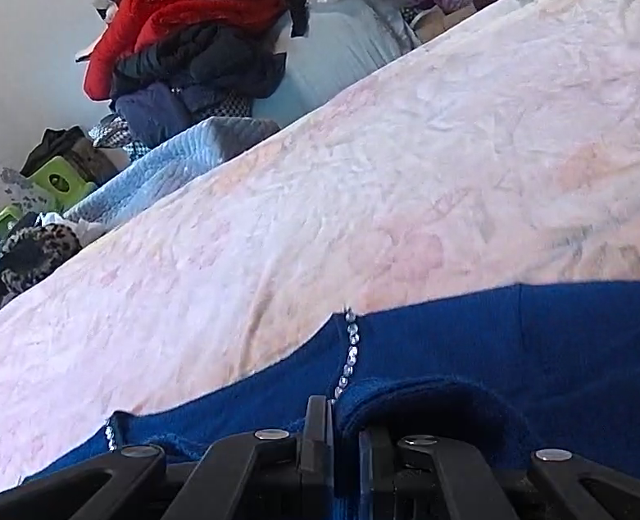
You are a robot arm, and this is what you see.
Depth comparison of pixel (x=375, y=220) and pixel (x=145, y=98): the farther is pixel (x=145, y=98).
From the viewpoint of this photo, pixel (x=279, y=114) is 1871 mm away.
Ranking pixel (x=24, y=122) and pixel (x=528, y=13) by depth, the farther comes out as pixel (x=24, y=122).
